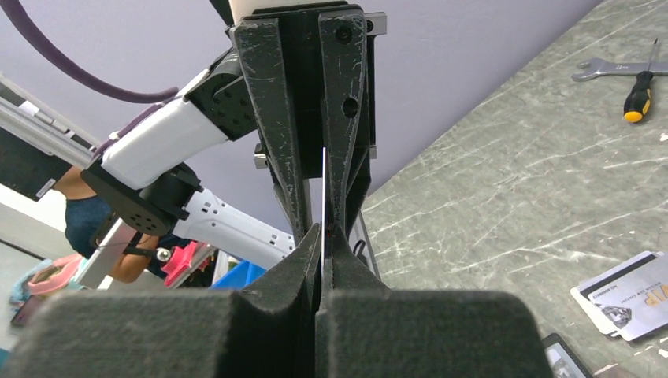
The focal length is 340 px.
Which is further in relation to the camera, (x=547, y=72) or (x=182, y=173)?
(x=547, y=72)

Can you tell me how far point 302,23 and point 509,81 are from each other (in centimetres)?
65.0

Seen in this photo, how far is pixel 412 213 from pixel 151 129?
47.3 cm

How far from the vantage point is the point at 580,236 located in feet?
1.363

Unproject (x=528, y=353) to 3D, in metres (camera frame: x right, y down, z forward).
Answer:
(0.016, 0.014, 0.029)

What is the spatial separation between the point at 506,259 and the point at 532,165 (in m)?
0.161

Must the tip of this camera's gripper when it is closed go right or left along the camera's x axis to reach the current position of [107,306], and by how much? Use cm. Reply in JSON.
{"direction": "left", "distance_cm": 1.6}

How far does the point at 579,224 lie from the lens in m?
0.425

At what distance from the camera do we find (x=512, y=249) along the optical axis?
469 millimetres

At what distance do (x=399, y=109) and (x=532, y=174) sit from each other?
1.012 ft

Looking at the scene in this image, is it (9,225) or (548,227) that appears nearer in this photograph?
(548,227)

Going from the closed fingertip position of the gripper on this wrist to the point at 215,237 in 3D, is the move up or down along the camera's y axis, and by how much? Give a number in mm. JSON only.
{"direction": "down", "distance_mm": 51}

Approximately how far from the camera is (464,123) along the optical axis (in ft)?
2.337

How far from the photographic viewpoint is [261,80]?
0.163 m

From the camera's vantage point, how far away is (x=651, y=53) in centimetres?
49.2

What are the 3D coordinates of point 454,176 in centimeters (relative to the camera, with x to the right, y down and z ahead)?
(21.4, -2.1, 64.1)

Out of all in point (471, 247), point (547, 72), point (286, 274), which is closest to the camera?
point (286, 274)

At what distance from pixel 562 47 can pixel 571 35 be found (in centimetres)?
3.2

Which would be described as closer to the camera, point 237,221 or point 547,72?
point 237,221

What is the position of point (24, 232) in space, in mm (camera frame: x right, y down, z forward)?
(-2006, 288, 2151)

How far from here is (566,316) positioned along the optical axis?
376 millimetres

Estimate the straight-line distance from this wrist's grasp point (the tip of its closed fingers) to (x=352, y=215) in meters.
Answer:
0.049

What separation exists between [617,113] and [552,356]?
0.350 meters

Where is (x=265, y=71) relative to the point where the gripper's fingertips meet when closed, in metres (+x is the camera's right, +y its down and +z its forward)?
(-0.030, -0.074, 0.013)

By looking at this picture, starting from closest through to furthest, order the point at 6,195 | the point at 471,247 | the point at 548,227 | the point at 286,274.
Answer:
the point at 286,274 → the point at 548,227 → the point at 471,247 → the point at 6,195

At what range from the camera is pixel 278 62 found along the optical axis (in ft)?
0.528

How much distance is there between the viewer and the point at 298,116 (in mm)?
190
